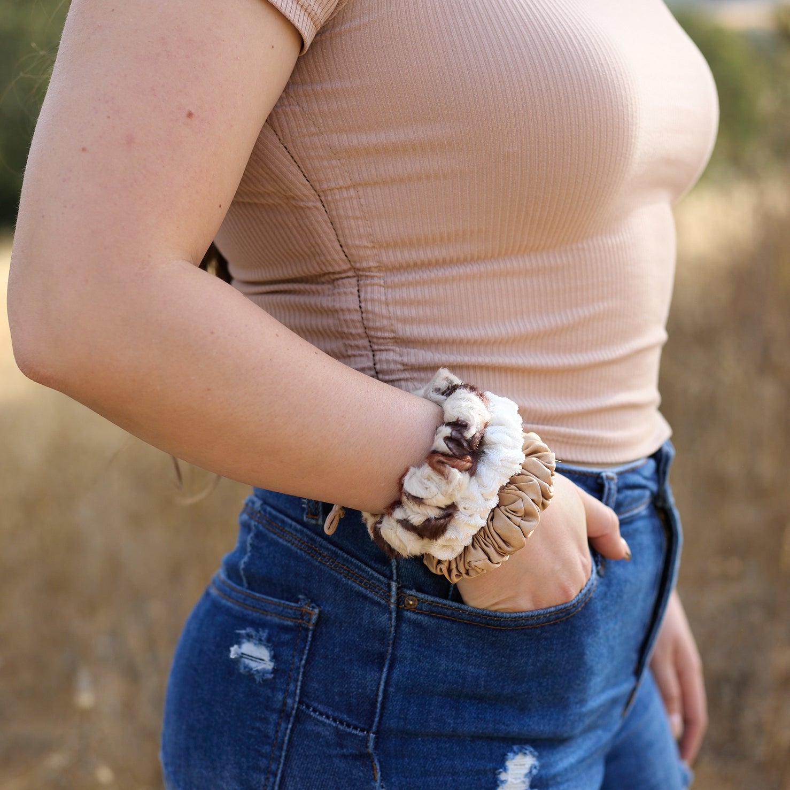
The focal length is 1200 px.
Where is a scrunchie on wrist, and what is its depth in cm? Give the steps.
Pixel: (467, 487)
Edges: (424, 561), (512, 403)
Apparent size = sqrt((512 - 424)^2 + (561 - 403)^2) = 181 px
Physical size: about 9.4 cm
Depth = focal length * physical size / apparent size = 1200 * 9.4 / 181 = 62.3 cm
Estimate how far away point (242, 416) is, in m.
0.584
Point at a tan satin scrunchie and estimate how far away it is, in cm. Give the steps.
Pixel: (505, 517)
Edges: (454, 583), (553, 454)
Apparent size = sqrt((553 - 454)^2 + (583 - 454)^2) = 163 px
Physical size: about 8.6 cm
Depth = focal length * physical size / apparent size = 1200 * 8.6 / 163 = 63.3 cm
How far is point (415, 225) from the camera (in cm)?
65.6
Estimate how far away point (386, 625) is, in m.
0.676
